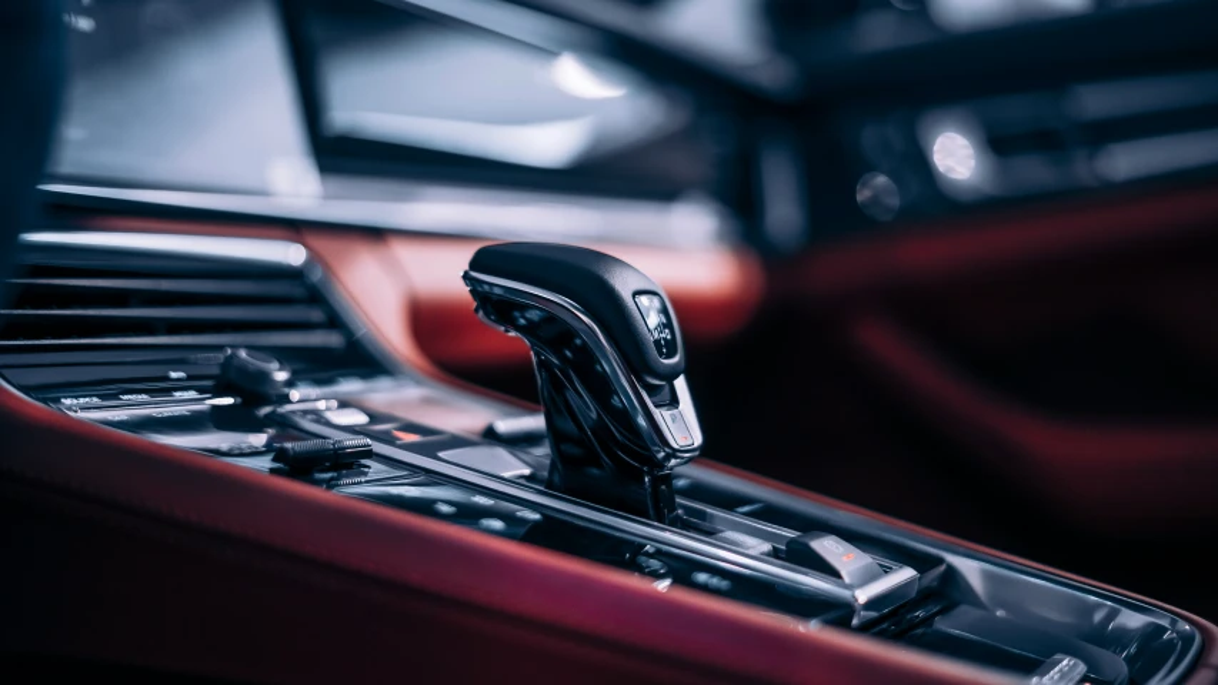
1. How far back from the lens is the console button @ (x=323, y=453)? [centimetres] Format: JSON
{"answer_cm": 57.7}
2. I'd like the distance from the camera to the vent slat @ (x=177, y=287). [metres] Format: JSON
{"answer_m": 0.712}
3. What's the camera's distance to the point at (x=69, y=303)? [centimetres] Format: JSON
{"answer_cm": 66.3}
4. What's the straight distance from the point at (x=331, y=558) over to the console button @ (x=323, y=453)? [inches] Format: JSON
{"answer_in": 3.3}
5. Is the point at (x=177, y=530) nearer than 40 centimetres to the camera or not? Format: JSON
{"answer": false}
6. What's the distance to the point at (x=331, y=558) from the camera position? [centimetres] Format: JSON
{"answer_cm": 50.1}
